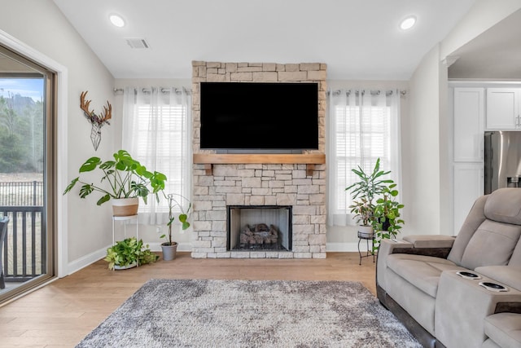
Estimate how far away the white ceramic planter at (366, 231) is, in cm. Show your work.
Edges: (357, 231), (373, 231)
Real span ~ 20.5 cm
Apparent span = 373 - 357 = 16 px
Focal length ~ 270 px
Distance = focal length * real span / apparent span = 270 * 20.5 / 16 = 345.9 cm
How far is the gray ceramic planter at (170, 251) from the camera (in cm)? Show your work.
Edges: (168, 242), (168, 261)
Real span ~ 24.4 cm
Apparent span = 261 - 242 = 19 px
Distance = focal length * real span / apparent span = 270 * 24.4 / 19 = 346.7 cm
